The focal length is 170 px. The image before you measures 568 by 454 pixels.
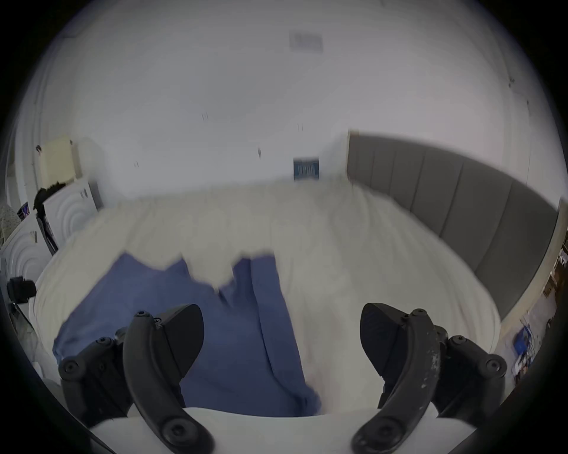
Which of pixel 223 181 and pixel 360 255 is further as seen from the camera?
pixel 223 181

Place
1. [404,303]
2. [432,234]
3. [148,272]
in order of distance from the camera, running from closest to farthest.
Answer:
[404,303] < [148,272] < [432,234]

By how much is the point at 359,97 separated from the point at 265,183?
91.2cm

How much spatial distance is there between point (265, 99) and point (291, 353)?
118.8 centimetres

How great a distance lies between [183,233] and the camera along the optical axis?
1.715 ft

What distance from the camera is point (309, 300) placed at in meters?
0.314

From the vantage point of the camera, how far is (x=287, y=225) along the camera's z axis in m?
0.545

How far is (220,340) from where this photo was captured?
0.773ft

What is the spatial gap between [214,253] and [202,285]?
0.119m

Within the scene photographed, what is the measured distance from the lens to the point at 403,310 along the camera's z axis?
25.5cm

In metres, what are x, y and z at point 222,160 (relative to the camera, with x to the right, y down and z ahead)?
(-0.413, -0.443, 1.013)

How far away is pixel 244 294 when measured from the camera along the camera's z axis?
32.2cm

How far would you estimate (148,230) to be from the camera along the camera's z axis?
54.1cm

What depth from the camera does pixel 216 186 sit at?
109.3 centimetres

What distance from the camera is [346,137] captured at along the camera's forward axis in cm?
101.5

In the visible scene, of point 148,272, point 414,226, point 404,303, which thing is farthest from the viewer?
point 414,226

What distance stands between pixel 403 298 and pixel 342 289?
0.461 ft

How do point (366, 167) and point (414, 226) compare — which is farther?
point (366, 167)

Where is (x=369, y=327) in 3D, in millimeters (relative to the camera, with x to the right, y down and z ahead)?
(46, 54, 72)

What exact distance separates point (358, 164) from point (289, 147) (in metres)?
0.456

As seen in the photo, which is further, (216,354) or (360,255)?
(360,255)

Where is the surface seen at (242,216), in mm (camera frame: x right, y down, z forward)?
(-154, -40, 607)

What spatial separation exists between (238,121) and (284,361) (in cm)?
115.4
